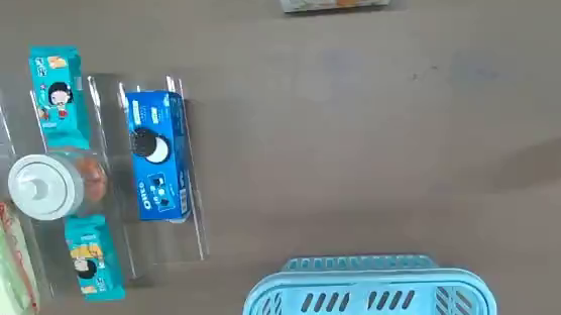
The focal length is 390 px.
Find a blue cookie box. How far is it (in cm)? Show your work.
Location: (155, 111)
Edges: (154, 91), (162, 219)
Span in the image = √((162 - 154)² + (219 - 91)²) = 128 px
Actual span ≈ 17.4 cm
Depth = focal length × actual span / span in the image = 390 × 17.4 / 128 = 53.0 cm
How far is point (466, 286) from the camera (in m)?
0.482
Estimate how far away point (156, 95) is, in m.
0.517
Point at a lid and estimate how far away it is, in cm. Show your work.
Location: (45, 184)
Edges: (45, 154), (45, 219)
Span in the image = 219 - 154 = 65 px
Actual span ≈ 7.6 cm
Depth = focal length × actual span / span in the image = 390 × 7.6 / 65 = 45.6 cm
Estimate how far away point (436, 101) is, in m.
0.606
